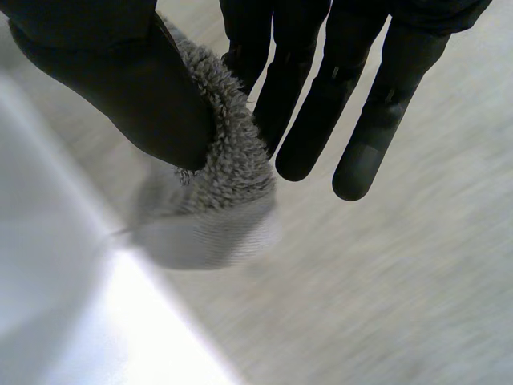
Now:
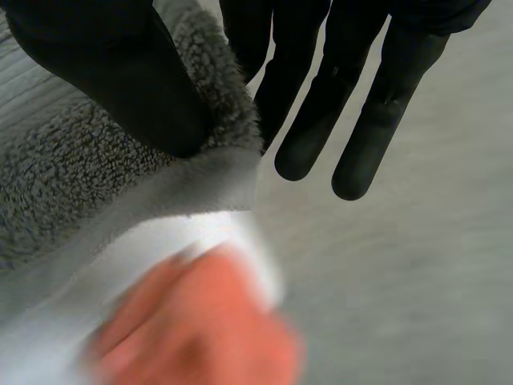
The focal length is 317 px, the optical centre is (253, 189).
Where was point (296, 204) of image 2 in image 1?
[276, 329]
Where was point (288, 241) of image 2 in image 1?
[274, 373]
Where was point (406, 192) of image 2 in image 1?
[383, 296]
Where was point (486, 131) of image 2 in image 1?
[438, 228]
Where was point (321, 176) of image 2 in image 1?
[296, 294]
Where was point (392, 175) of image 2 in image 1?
[365, 281]
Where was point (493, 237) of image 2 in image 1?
[475, 328]
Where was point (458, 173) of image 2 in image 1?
[425, 270]
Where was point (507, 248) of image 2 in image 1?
[492, 337]
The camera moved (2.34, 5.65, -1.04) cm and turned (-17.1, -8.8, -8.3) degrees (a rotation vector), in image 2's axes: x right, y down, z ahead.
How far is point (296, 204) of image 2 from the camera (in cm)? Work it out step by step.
Same point in image 1: (276, 329)
Lens distortion: small
Without the rotation = (276, 329) rotated by (17.1, 8.8, 8.3) degrees = (309, 233)
Shift in y = 233 - 204 = 29 px
Pixels from centre = 233 - 189 = 44 px
Depth = (focal length * move down - pixels from centre * move ahead) / shift = (317 * 5.65 - 44 * (-1.04)) / 29 = (1791.05 - (-45.76)) / 29 = 1836.81 / 29 = 63.3 cm
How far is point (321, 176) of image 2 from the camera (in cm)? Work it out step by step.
Same point in image 1: (296, 294)
Lens distortion: small
Without the rotation = (296, 294) rotated by (17.1, 8.8, 8.3) degrees = (335, 206)
Shift in y = 206 - 176 = 30 px
Pixels from centre = 206 - 189 = 17 px
Depth = (focal length * move down - pixels from centre * move ahead) / shift = (317 * 5.65 - 17 * (-1.04)) / 30 = (1791.05 - (-17.68)) / 30 = 1808.73 / 30 = 60.3 cm
